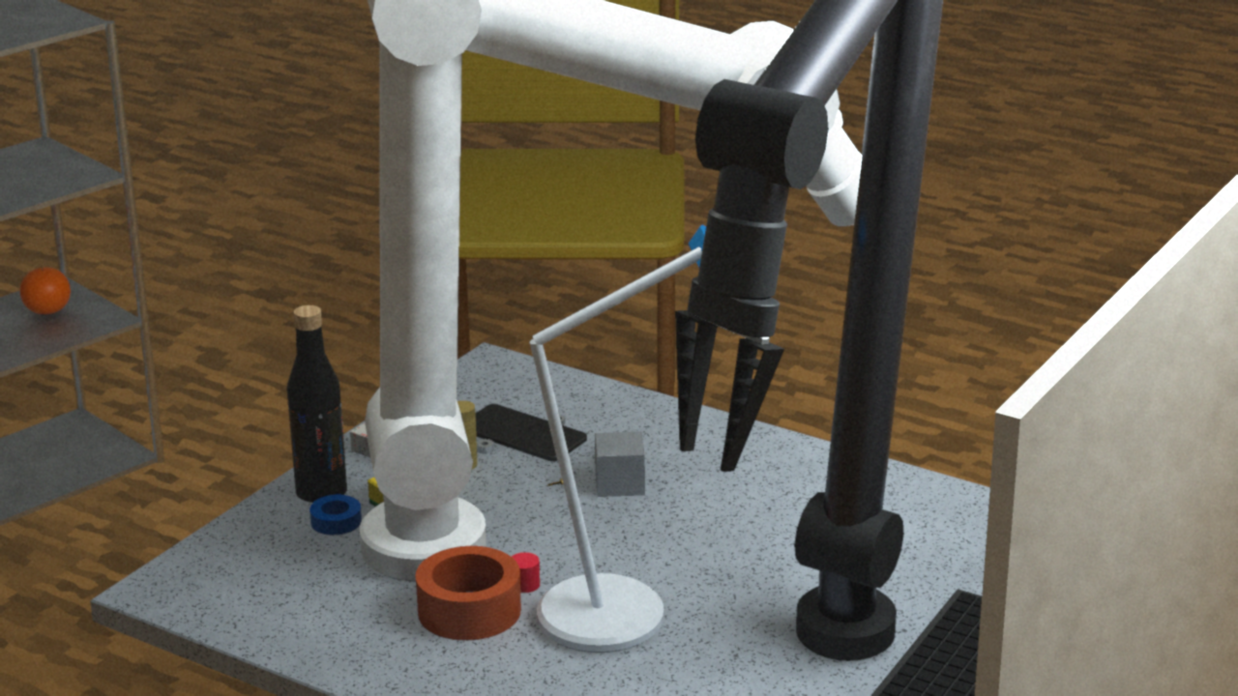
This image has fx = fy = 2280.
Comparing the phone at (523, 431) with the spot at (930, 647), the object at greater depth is the phone at (523, 431).
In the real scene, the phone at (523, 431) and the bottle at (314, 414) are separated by 1.0 feet, point to point.
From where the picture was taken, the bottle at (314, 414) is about 8.4 feet away.
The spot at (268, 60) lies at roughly 19.2 feet from the camera.
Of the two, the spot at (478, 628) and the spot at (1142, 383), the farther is the spot at (478, 628).
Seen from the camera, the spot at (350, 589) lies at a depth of 8.1 feet.
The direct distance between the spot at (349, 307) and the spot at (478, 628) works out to 7.4 feet.
